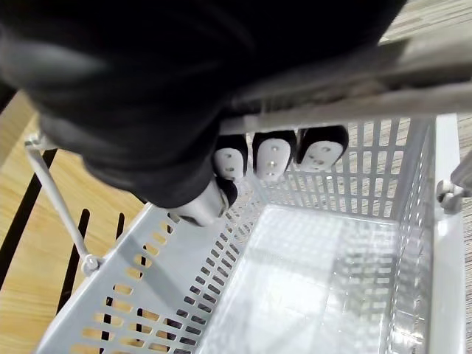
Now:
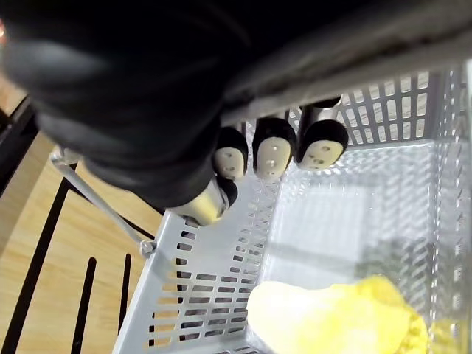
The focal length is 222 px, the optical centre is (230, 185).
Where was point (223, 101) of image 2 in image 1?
on the gripper
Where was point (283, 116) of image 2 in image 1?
on the gripper
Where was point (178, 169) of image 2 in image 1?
on the gripper
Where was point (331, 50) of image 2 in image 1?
on the gripper
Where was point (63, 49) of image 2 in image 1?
on the gripper
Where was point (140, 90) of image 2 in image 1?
on the gripper
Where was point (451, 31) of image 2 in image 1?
on the gripper
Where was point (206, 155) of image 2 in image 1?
on the gripper
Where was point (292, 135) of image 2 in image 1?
on the gripper
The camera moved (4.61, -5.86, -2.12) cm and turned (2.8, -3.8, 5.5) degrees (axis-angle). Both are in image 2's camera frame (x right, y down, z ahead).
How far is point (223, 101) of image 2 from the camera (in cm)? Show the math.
Match in image 1: it moves with the camera, so can't triangulate
Depth by eye ≈ 6.2 cm
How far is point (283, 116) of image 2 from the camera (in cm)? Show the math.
Match in image 1: it moves with the camera, so can't triangulate
Depth by eye ≈ 8.6 cm
